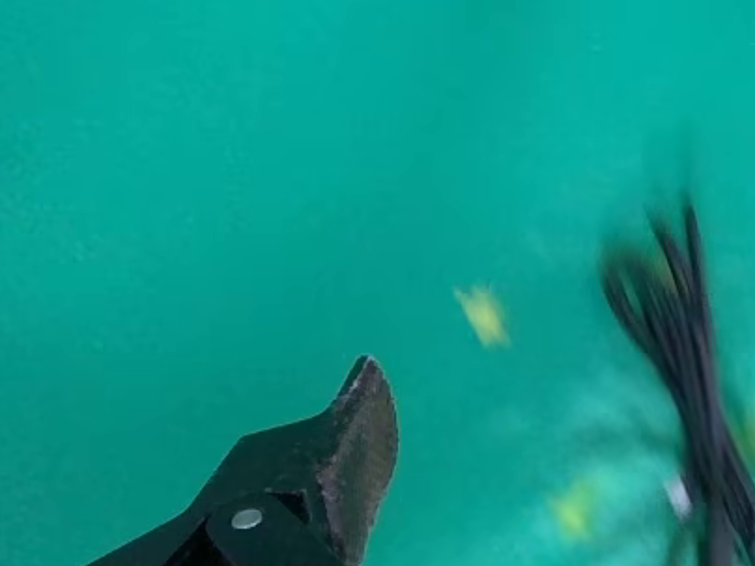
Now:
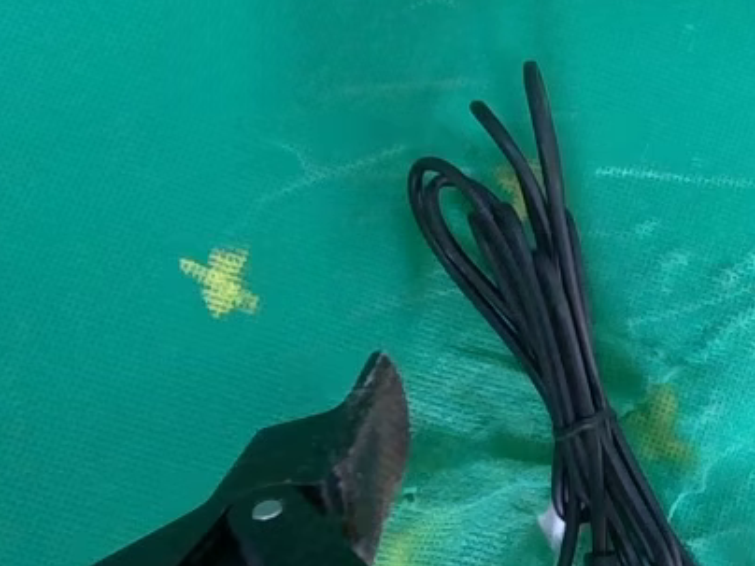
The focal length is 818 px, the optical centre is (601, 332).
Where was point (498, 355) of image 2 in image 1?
[645, 373]
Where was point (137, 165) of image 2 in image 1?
[432, 228]
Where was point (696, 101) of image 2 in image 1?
out of view
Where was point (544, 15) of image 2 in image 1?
[690, 155]
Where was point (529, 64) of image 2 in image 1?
[679, 186]
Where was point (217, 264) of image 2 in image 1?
[475, 294]
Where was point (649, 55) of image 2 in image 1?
out of view
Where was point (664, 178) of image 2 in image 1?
out of view
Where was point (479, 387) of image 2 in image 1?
[632, 392]
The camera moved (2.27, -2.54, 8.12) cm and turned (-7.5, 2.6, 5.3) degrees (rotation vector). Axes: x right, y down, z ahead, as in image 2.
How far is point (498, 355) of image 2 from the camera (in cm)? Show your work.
Same point in image 1: (645, 373)
Lens distortion: small
With the camera's turn undone = (645, 373) rotated by (7.5, -2.6, -5.3) degrees = (607, 263)
Disparity in x = 607 - 498 = 109 px
Pixels from centre = 607 - 601 = 6 px
Depth = (focal length * move right - pixels from centre * move ahead) / disparity = (818 * 2.27 - 6 * 8.12) / 109 = (1856.86 - 48.72) / 109 = 1808.14 / 109 = 16.6 cm
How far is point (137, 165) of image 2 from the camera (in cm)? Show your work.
Same point in image 1: (432, 228)
Lens distortion: small
With the camera's turn undone = (432, 228) rotated by (7.5, -2.6, -5.3) degrees = (374, 134)
Disparity in x = 374 - 137 = 237 px
Pixels from centre = 374 - 601 = -227 px
Depth = (focal length * move right - pixels from centre * move ahead) / disparity = (818 * 2.27 - (-227) * 8.12) / 237 = (1856.86 - (-1843.24)) / 237 = 3700.1 / 237 = 15.6 cm
